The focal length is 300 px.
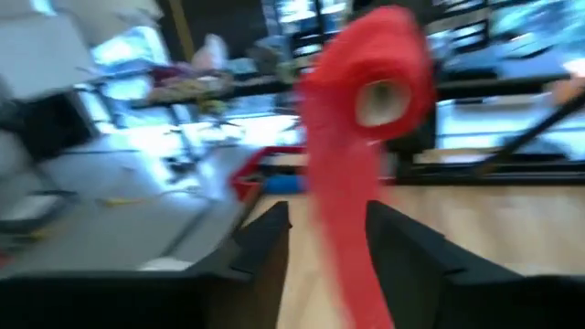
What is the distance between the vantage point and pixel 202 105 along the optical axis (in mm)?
2439

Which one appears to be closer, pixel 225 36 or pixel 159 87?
pixel 159 87

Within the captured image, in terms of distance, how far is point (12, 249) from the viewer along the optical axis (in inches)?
99.70

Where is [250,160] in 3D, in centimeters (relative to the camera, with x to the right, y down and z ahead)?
(-39.4, -6.4, 263.8)

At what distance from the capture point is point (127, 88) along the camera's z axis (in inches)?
156.55

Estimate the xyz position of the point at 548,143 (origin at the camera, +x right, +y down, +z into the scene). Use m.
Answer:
(0.603, -0.058, 0.692)

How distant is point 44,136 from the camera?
3.943m

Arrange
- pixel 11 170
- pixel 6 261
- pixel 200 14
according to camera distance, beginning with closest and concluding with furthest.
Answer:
pixel 6 261 < pixel 200 14 < pixel 11 170

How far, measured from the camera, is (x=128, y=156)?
3919mm

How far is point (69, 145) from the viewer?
13.677 ft

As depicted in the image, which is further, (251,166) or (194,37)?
(194,37)

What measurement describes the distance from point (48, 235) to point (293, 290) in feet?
10.045

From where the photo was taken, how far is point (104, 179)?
3417mm

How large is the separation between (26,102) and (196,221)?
296.0 cm

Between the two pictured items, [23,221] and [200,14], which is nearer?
[23,221]

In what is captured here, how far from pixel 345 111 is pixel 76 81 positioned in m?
4.692

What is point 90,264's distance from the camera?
2127mm

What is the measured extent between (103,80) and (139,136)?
2.830 feet

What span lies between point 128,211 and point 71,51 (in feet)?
8.064

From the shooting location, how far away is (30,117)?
3759 millimetres

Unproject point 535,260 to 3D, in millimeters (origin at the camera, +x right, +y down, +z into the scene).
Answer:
(390, 152, 474)

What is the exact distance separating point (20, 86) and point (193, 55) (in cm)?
197.1

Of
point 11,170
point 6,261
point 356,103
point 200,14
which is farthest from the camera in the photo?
point 11,170
